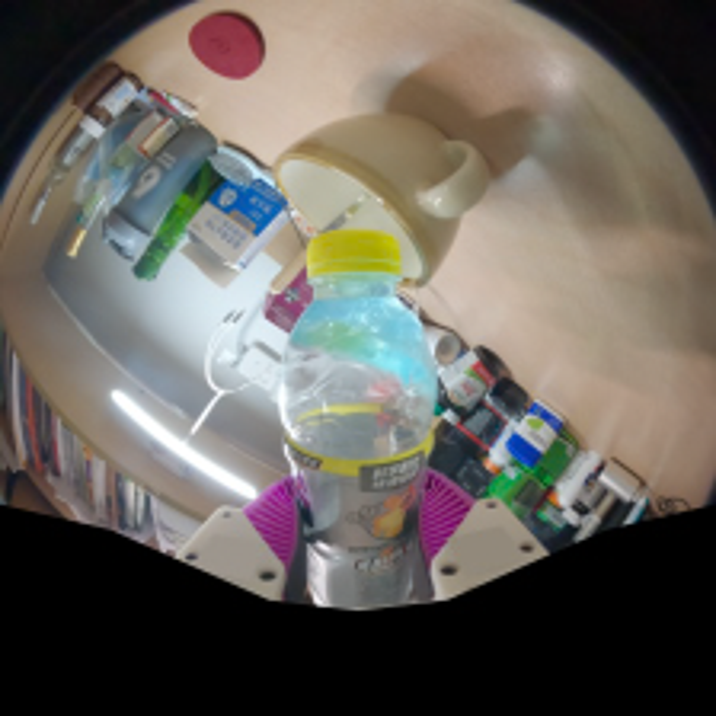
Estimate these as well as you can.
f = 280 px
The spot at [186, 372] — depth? 61.7 centimetres
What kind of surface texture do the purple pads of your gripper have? Ridged, with parallel ribs
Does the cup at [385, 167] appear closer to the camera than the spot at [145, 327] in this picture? yes
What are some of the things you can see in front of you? A bottle, a mug, a red disc, boxes, books
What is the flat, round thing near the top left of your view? A dark red disc, perhaps a coaster
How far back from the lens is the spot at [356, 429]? 8.3 centimetres
